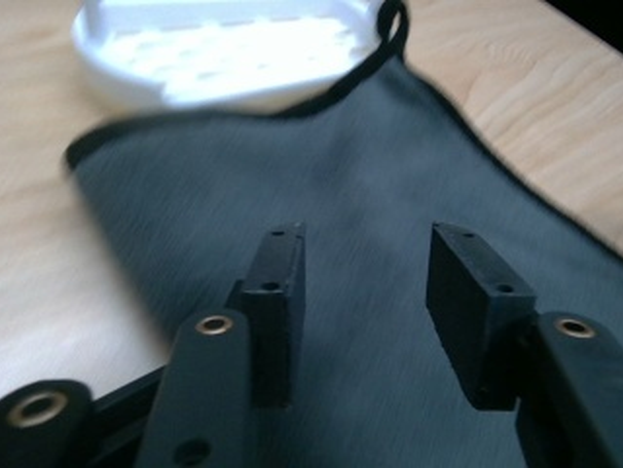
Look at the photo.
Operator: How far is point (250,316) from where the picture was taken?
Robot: 73mm
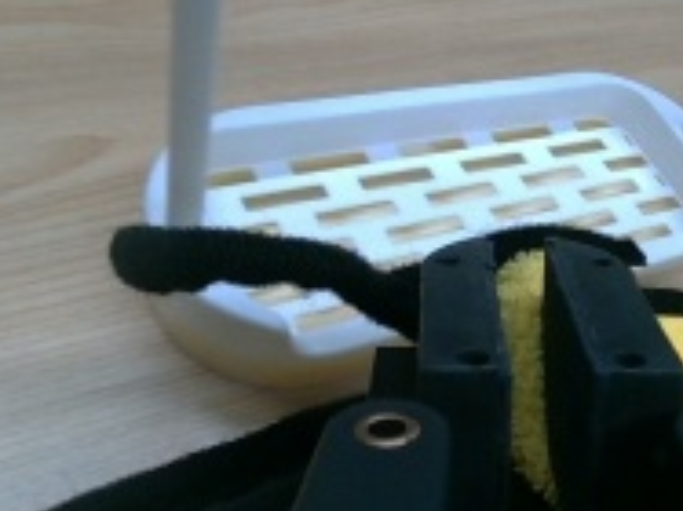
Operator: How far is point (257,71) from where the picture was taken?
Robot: 250mm
